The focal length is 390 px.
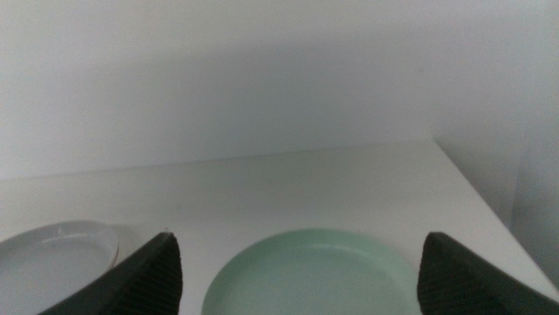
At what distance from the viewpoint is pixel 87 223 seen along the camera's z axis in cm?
48.1

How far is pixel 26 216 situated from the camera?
561 mm

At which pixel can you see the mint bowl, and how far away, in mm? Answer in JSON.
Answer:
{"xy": [311, 273], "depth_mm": 382}

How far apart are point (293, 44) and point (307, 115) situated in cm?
11.4

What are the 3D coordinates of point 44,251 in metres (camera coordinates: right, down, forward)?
(-0.268, 0.107, 0.464)

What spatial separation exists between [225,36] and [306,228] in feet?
1.053

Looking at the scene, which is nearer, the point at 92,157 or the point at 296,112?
the point at 296,112

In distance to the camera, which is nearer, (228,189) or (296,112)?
(228,189)

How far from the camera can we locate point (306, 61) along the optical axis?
0.596 m

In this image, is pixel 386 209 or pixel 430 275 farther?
pixel 386 209

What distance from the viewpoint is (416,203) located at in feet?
1.569

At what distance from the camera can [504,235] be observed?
405mm

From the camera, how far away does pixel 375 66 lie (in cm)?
59.8

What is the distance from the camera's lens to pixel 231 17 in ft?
1.878

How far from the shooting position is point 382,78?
0.605 metres

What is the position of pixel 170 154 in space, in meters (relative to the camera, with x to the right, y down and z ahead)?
(-0.174, -0.009, 0.669)

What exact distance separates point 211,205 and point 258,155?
0.159 metres

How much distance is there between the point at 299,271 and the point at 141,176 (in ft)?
1.192
